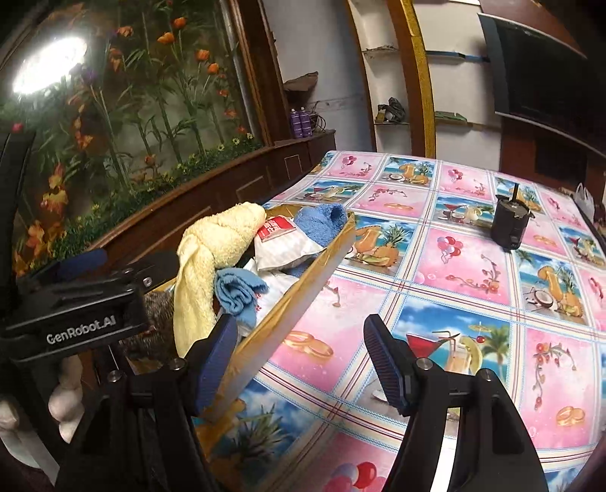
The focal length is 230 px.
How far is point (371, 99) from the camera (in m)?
1.170
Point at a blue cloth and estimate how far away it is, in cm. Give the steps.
Location: (236, 286)
Edges: (214, 287), (257, 301)
Size in pixels = √((257 − 214)² + (301 − 287)²) = 45 px
Real size ≈ 3.8 cm
Distance from the camera = focal length × real size ÷ size in pixels = 230 × 3.8 ÷ 45 = 19.4 cm
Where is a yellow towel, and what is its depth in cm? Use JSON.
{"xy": [213, 243], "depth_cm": 20.7}
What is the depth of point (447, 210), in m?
0.345
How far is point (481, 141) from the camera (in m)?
1.035
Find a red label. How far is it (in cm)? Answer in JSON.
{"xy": [276, 226], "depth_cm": 26.2}
